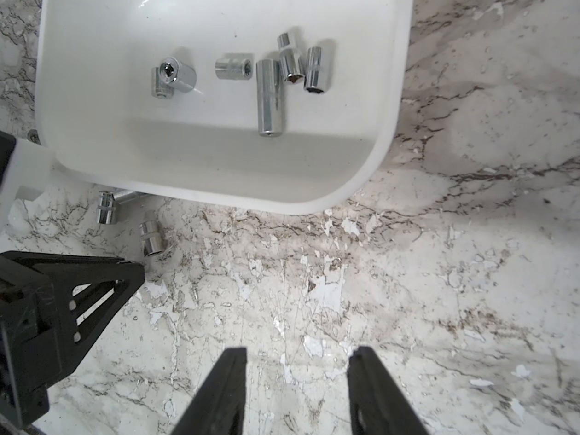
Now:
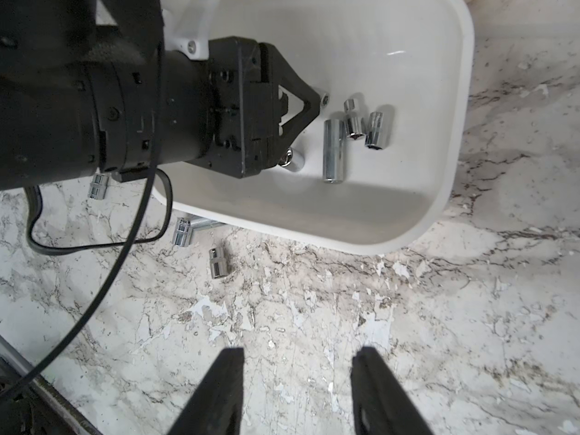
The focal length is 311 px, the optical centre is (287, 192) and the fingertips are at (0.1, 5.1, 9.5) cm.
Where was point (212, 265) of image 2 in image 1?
[145, 241]
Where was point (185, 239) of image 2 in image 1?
[112, 215]
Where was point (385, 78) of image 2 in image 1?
[325, 6]
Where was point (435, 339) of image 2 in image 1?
[388, 297]
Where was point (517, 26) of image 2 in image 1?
out of view
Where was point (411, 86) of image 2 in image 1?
[353, 14]
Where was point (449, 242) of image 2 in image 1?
[400, 192]
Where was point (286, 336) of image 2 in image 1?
[232, 310]
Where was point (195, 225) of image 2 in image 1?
[120, 199]
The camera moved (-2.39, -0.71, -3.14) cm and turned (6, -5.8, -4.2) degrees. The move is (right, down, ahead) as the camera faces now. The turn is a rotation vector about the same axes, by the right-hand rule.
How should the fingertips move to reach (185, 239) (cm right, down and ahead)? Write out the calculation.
Match in image 1: (112, 215)
Lens distortion: small
Without the rotation = (112, 215) rotated by (-6, 5.8, 4.2) degrees = (147, 235)
Parallax in x = 147 - 185 = -38 px
Pixels from centre = 147 - 287 = -140 px
Depth = (focal length * move right - pixels from centre * move ahead) / parallax = (311 * (-2.39) - (-140) * (-3.14)) / (-38) = (-743.29 - 439.6) / (-38) = -1182.89 / (-38) = 31.1 cm
Right of the camera ≈ -10.3 cm
Down from the camera ≈ 4.4 cm
Offset = (right, down, depth) - fingertips = (-10.3, 4.4, 31.1) - (0.1, 5.1, 9.5) = (-10.4, -0.7, 21.6) cm
Is that point where the fingertips would close? no
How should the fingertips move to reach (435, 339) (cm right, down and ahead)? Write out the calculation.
Match in image 1: (388, 297)
Lens distortion: small
Without the rotation = (388, 297) rotated by (-6, 5.8, 4.2) degrees = (420, 349)
Parallax in x = 420 - 435 = -15 px
Pixels from centre = 420 - 287 = 133 px
Depth = (focal length * move right - pixels from centre * move ahead) / parallax = (311 * (-2.39) - 133 * (-3.14)) / (-15) = (-743.29 - (-417.62)) / (-15) = -325.67 / (-15) = 21.7 cm
Right of the camera ≈ 10.3 cm
Down from the camera ≈ 9.6 cm
Offset = (right, down, depth) - fingertips = (10.3, 9.6, 21.7) - (0.1, 5.1, 9.5) = (10.2, 4.5, 12.2) cm
Is that point where the fingertips would close? no
